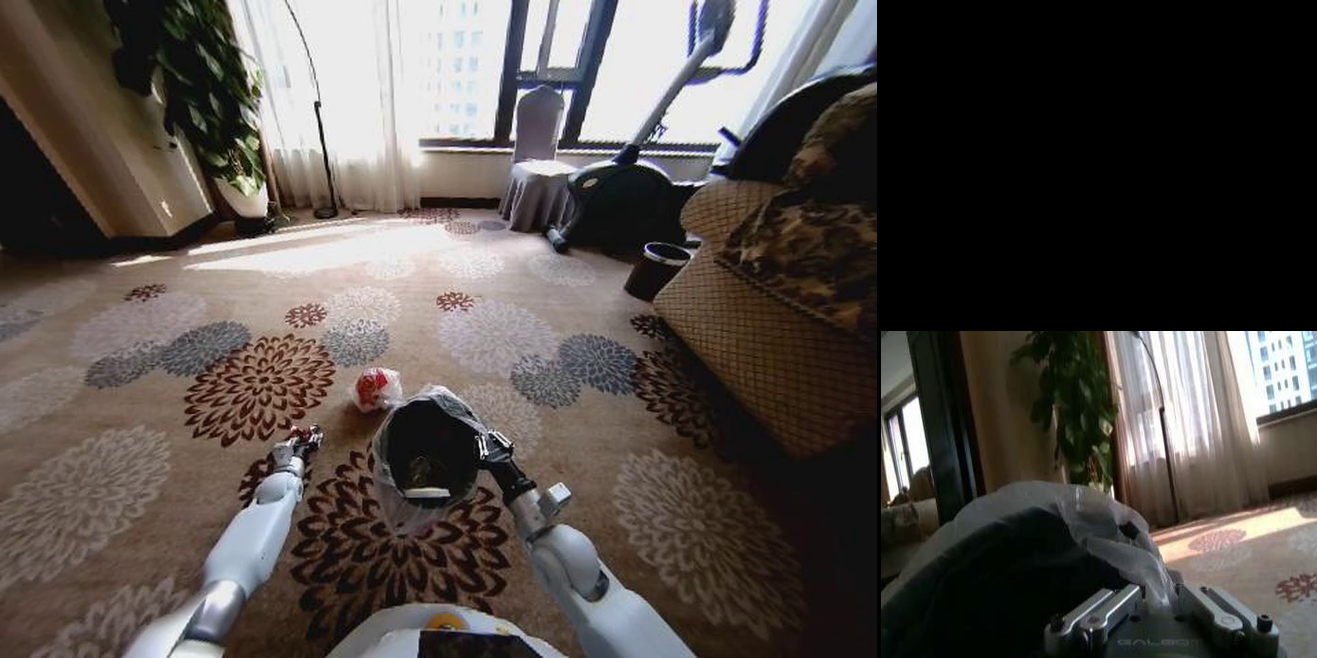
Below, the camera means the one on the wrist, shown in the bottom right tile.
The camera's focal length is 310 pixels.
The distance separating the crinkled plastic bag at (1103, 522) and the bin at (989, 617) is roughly 9cm.
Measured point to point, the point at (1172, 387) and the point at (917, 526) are 303cm apart.
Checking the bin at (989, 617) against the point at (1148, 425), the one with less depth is the bin at (989, 617).
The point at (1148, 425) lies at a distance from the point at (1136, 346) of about 57cm.
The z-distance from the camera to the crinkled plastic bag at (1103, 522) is 23cm.
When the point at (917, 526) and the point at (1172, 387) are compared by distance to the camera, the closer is the point at (1172, 387).
